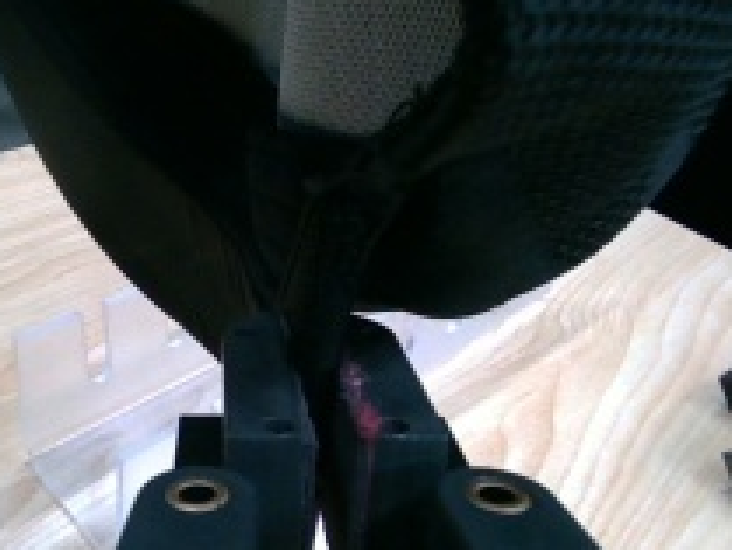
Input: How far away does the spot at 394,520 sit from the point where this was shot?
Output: 8.2 centimeters from the camera.
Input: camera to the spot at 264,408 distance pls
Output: About 8.4 centimeters.
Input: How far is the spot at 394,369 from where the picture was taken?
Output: Roughly 9.7 centimeters.
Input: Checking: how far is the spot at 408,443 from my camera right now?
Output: Depth: 8.1 centimeters.
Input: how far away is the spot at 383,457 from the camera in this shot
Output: Its depth is about 8.0 centimeters.
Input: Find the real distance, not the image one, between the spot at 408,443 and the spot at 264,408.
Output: I'd say 1.6 centimeters.
